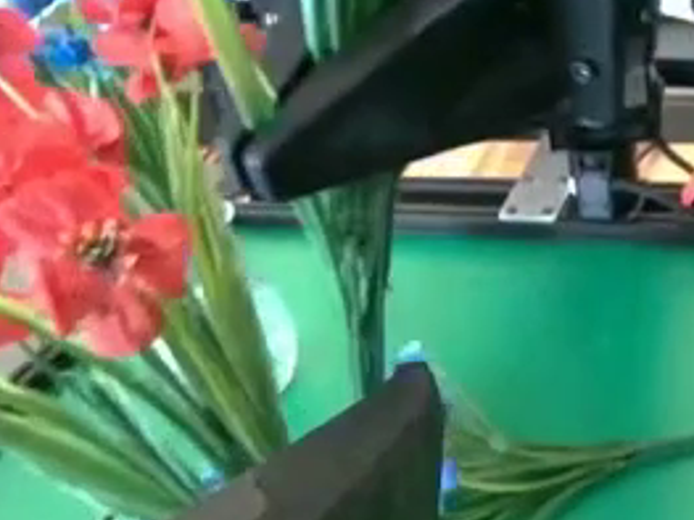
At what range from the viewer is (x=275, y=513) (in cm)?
7.0

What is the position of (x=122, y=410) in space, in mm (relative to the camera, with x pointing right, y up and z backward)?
(-53, -37, -229)

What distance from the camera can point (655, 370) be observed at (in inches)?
20.96

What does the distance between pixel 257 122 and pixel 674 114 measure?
0.688 metres

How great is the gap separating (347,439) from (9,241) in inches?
4.84

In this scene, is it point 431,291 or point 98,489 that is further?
point 431,291

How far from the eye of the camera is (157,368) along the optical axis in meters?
0.227

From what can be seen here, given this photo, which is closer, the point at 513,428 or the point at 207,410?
the point at 207,410

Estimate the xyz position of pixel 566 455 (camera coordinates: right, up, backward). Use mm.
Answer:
(126, -112, -478)

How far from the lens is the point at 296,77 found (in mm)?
157

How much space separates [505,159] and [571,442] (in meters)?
0.384

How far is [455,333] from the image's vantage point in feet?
2.028

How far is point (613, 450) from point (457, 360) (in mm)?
145

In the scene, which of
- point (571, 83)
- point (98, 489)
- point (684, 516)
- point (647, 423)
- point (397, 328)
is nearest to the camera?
point (571, 83)

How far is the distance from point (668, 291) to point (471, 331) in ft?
0.489

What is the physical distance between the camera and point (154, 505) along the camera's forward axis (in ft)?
0.756

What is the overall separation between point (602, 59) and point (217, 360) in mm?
125

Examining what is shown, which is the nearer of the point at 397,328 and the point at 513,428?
the point at 513,428

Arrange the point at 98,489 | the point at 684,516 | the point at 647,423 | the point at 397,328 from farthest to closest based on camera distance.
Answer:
1. the point at 397,328
2. the point at 647,423
3. the point at 684,516
4. the point at 98,489

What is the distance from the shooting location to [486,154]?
842 mm

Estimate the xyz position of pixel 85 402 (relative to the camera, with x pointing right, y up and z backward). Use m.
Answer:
(-0.060, -0.034, -0.225)

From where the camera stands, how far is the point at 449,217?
740 millimetres

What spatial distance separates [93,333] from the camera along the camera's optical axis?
0.182 metres
